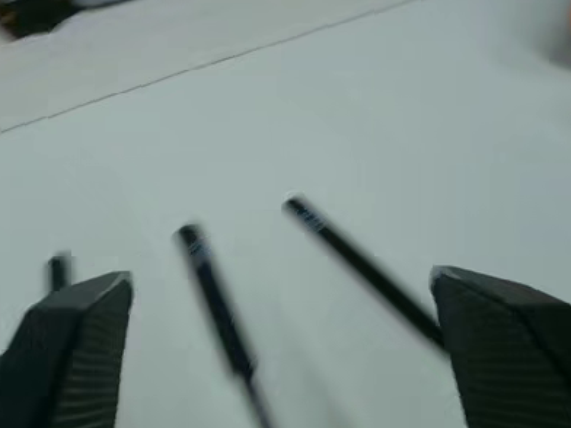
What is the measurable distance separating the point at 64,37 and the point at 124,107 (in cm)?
11.5

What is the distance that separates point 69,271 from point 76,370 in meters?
0.160

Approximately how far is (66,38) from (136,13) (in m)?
0.050

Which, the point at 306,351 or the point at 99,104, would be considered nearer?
the point at 306,351

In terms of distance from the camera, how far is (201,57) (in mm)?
327

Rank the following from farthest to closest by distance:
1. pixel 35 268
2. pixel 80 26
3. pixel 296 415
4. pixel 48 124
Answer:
1. pixel 80 26
2. pixel 48 124
3. pixel 35 268
4. pixel 296 415

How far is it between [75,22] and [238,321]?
28.9 cm

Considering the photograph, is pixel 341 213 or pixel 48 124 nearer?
pixel 341 213

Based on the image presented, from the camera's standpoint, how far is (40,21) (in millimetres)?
372

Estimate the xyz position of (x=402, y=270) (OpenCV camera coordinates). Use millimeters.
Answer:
(40, 19, 202)

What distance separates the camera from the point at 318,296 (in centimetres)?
19.7

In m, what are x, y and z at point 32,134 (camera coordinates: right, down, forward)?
(-0.132, -0.041, 0.289)

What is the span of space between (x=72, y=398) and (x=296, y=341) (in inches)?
4.94

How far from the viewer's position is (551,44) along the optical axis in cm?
29.6

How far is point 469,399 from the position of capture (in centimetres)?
9.0

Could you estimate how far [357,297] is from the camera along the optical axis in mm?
195

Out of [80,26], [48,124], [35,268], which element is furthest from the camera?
[80,26]

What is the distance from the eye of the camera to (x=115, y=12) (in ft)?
1.281

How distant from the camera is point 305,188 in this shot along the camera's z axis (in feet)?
0.777

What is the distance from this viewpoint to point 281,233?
0.723ft

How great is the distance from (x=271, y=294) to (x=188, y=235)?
46mm

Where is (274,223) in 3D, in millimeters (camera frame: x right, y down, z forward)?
(-5, 4, 224)

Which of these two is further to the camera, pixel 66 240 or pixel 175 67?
pixel 175 67
